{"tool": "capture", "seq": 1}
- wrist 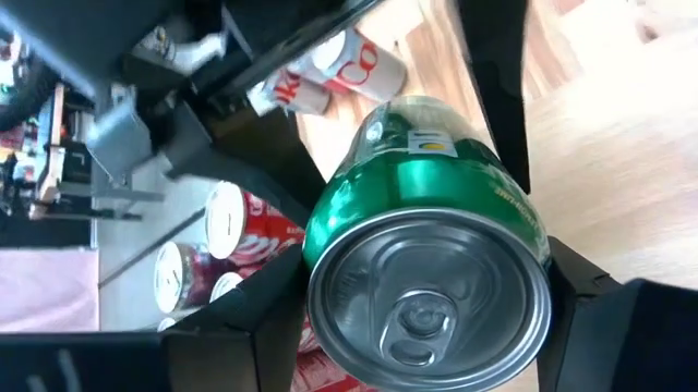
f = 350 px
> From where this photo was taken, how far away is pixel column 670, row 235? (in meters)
Around 0.183 m.
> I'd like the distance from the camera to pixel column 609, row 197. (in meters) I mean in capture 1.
Around 0.202 m.
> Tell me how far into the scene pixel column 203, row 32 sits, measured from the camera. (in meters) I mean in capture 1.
Around 0.103 m.
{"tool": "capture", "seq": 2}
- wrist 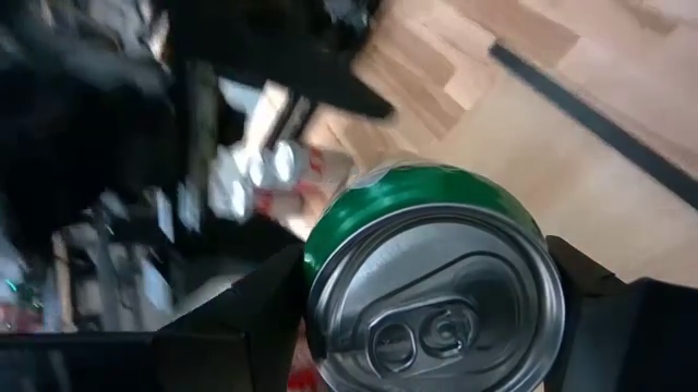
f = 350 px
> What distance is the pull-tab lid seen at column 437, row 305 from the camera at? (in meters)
Around 0.074 m.
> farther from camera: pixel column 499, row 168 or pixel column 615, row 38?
Pixel column 615, row 38.
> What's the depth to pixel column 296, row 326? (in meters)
Around 0.063 m.
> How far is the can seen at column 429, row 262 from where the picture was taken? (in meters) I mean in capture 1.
Around 0.076 m.
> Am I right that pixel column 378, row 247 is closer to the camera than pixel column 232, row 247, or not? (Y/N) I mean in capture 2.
Y.
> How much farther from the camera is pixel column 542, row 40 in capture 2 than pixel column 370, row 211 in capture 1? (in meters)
0.326 m.
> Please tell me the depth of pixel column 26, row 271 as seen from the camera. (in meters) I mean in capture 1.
Around 3.705 m.
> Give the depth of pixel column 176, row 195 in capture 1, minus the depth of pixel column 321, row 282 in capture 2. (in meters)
2.970 m.
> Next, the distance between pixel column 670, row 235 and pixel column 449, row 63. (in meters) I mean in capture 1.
Around 0.327 m.
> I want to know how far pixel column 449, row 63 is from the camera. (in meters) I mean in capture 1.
Around 0.445 m.
